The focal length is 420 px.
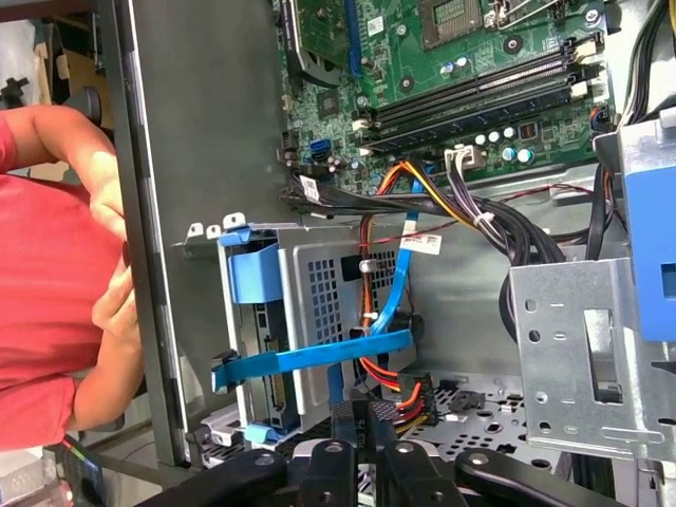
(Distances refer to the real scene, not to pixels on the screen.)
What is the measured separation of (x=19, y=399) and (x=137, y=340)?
27.7 centimetres

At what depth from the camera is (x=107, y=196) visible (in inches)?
19.11

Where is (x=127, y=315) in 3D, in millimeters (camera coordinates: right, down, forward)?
(-239, 65, 478)

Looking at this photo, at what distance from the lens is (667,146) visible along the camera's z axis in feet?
0.369

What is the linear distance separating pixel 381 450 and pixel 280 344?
0.116 metres

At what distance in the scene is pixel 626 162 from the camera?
0.119 metres

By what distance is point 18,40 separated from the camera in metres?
2.016

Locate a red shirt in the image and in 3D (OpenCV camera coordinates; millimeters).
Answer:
(42, 295), at (-446, 56, 633)

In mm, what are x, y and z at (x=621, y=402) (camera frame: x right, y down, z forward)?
(86, 43, 124)

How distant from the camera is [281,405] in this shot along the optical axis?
0.224 metres

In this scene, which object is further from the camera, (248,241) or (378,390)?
(378,390)

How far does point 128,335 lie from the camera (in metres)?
0.503

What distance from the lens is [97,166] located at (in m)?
0.545

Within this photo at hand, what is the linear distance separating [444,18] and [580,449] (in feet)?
0.907

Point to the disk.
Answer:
(258,337)

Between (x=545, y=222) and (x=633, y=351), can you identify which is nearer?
(x=633, y=351)

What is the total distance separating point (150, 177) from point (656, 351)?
253 millimetres

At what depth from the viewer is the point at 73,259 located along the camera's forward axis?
66.4 centimetres

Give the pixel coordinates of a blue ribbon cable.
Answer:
(349,349)
